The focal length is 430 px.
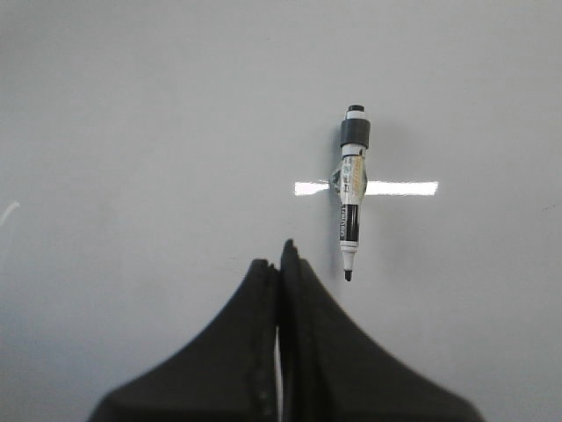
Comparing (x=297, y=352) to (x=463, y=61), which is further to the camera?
(x=463, y=61)

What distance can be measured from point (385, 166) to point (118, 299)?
0.807 ft

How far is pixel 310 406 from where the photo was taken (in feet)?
0.223

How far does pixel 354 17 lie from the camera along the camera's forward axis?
38.0 cm

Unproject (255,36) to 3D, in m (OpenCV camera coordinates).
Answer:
(-0.023, -0.134, 0.374)

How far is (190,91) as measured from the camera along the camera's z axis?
367 mm

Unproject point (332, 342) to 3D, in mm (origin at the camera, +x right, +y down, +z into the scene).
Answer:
(9, 27, 79)

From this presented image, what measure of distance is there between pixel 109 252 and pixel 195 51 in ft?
0.600

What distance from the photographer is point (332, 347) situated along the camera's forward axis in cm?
7.6

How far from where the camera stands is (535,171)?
1.215 ft

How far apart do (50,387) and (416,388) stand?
366 mm

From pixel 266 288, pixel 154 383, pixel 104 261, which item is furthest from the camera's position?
pixel 104 261

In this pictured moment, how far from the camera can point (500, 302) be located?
35.8cm

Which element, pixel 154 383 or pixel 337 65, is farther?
pixel 337 65

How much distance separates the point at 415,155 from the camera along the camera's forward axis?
0.369 metres

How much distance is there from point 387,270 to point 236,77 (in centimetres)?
20.7

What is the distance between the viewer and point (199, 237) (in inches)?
13.97

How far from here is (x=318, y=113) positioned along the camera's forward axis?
1.213 feet

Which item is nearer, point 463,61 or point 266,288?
point 266,288

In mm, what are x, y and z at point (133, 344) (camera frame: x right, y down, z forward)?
(-118, 121, 345)

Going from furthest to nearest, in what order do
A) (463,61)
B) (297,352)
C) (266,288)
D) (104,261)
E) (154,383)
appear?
(463,61) > (104,261) > (266,288) > (297,352) > (154,383)

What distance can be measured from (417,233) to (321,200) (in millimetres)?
85

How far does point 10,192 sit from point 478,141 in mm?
391
